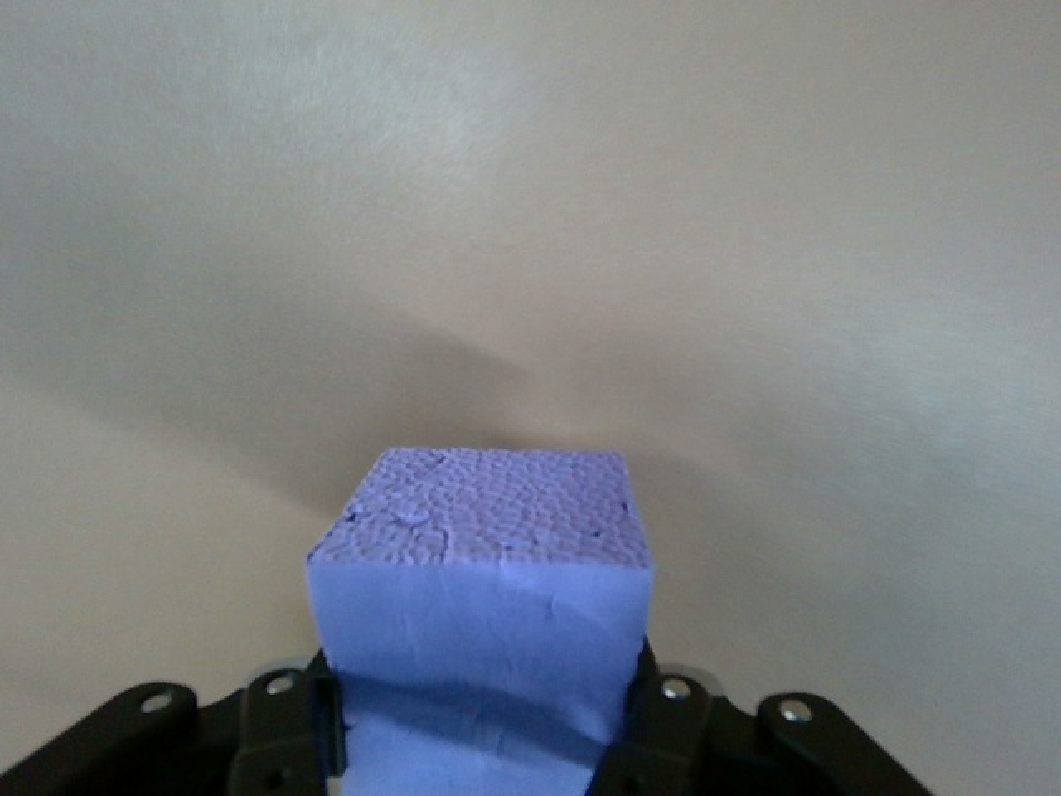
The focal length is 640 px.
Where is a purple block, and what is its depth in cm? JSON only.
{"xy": [481, 579], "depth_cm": 11.0}
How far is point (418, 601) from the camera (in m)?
0.112
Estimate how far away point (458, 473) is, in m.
0.153
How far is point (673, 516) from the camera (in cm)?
23.2
